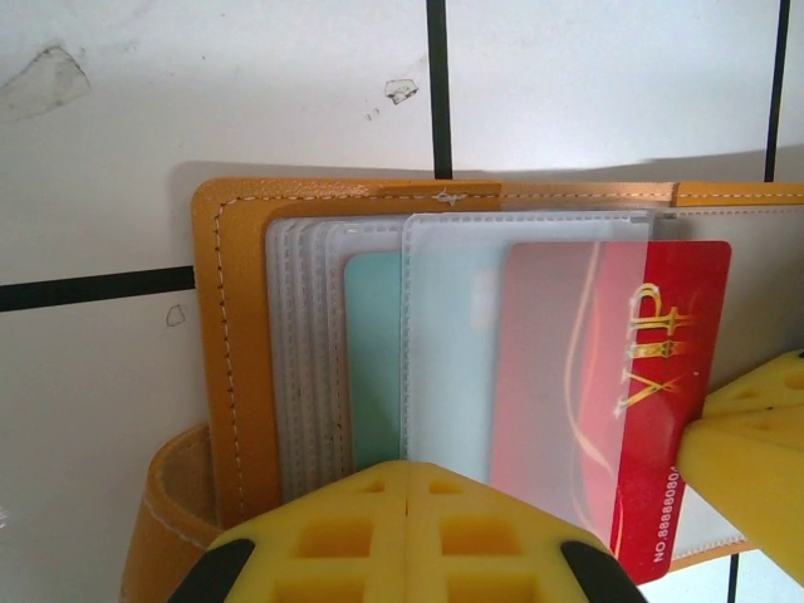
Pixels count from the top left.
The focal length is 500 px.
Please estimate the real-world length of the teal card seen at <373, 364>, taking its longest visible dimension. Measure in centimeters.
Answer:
3.8 centimeters.
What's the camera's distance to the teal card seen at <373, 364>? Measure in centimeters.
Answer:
8.5 centimeters.
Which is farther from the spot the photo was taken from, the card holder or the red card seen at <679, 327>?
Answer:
The red card.
